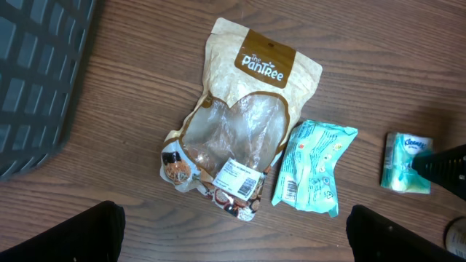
[INFO] the teal packet near column 321, row 140 distance along gripper axis (inches): 7.1
[INFO] the teal packet near column 321, row 140 side relative to gripper (left/right): right
[INFO] the beige Pantree snack bag near column 220, row 153 lateral position vs fingertips (inches): left 0.6
